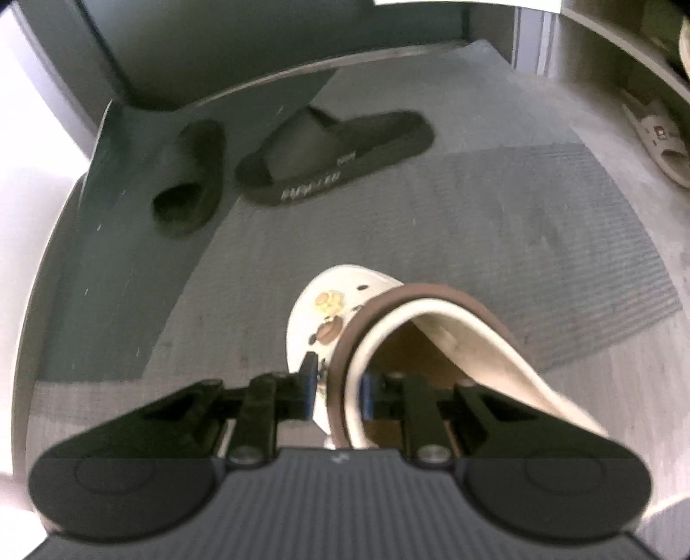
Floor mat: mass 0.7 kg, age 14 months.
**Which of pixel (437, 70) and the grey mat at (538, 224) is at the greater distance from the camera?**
pixel (437, 70)

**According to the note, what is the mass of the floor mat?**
0.7 kg

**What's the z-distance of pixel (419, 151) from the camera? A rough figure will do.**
about 16 inches

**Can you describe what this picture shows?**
A black gripper reaches towards a cream clog with a brown strap on a grey mat, with a pair of black slides further back and another light-coloured shoe on the right.

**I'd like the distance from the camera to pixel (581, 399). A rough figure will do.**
about 9 inches

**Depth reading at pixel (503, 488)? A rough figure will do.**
about 2 inches

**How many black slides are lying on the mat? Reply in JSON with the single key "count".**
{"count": 2}

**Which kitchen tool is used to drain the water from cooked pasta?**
A colander

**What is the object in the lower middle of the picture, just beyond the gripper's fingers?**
A cream clog with charms

